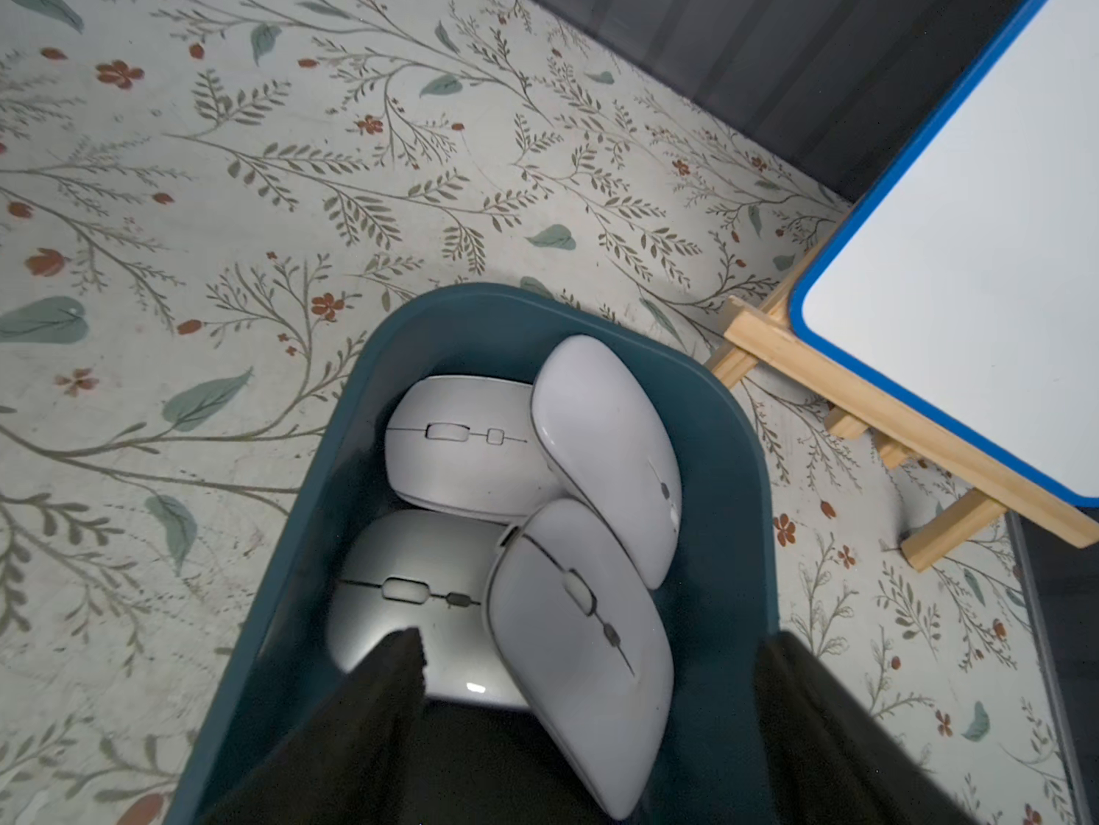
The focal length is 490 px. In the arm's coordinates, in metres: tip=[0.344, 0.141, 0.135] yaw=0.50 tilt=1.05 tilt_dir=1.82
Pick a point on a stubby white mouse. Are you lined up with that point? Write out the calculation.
Stubby white mouse: at (600, 427)
Where the gripper would land if lowered straight down: (506, 667)
Error right in the image ≈ 0.026 m
Error up in the image ≈ 0.075 m
Image right, in the arm's axes = (cos(yaw), sin(yaw)) = (cos(0.50), sin(0.50)) = (0.878, 0.479)
Image up, in the arm's axes = (-sin(yaw), cos(yaw)) = (-0.479, 0.878)
Move = error right · image right + error up · image up = 0.026 · (0.878, 0.479) + 0.075 · (-0.479, 0.878) = (-0.013, 0.078) m
Target = tip + move = (0.344, 0.141) + (-0.013, 0.078) = (0.331, 0.219) m
Length of the move = √((-0.013)² + 0.078²) = 0.079 m
Lined up (within 0.02 m)? 0.079 ≥ 0.02, so no
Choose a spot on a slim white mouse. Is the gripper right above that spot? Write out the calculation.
Slim white mouse: at (570, 611)
Where the gripper would land if lowered straight down: (506, 667)
Error right in the image ≈ 0.021 m
Error up in the image ≈ 0.016 m
Image right, in the arm's axes = (cos(yaw), sin(yaw)) = (cos(0.50), sin(0.50)) = (0.878, 0.479)
Image up, in the arm's axes = (-sin(yaw), cos(yaw)) = (-0.479, 0.878)
Move = error right · image right + error up · image up = 0.021 · (0.878, 0.479) + 0.016 · (-0.479, 0.878) = (0.011, 0.024) m
Target = tip + move = (0.344, 0.141) + (0.011, 0.024) = (0.355, 0.165) m
Length of the move = √(0.011² + 0.024²) = 0.026 m
Lined up (within 0.02 m)? 0.026 ≥ 0.02, so no
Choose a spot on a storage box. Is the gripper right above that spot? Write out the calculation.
Storage box: at (472, 329)
Where the gripper would land if lowered straight down: (506, 667)
Error right in the image ≈ -0.025 m
Error up in the image ≈ 0.111 m
Image right, in the arm's axes = (cos(yaw), sin(yaw)) = (cos(0.50), sin(0.50)) = (0.878, 0.479)
Image up, in the arm's axes = (-sin(yaw), cos(yaw)) = (-0.479, 0.878)
Move = error right · image right + error up · image up = -0.025 · (0.878, 0.479) + 0.111 · (-0.479, 0.878) = (-0.075, 0.085) m
Target = tip + move = (0.344, 0.141) + (-0.075, 0.085) = (0.269, 0.226) m
Length of the move = √((-0.075)² + 0.085²) = 0.113 m
Lined up (within 0.02 m)? 0.113 ≥ 0.02, so no
